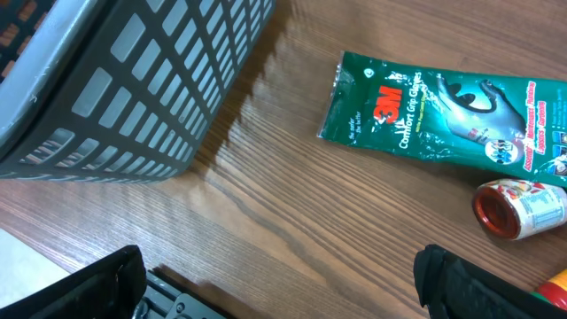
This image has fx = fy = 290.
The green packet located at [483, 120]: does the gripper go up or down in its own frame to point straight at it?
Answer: down
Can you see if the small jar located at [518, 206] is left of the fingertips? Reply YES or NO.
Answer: NO
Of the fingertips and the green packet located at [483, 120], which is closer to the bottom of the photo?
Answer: the fingertips
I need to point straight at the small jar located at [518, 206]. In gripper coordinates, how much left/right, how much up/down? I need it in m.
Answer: right: 0.245m, then down: 0.102m
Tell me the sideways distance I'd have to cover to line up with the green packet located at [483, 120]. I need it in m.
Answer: right: 0.239m
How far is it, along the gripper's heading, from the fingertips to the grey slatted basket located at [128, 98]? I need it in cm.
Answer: 11.2cm
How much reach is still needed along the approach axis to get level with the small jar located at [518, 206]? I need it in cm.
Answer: 17.5cm
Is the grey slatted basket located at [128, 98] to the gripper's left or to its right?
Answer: left
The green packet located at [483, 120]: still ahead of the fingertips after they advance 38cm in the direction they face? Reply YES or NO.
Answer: NO
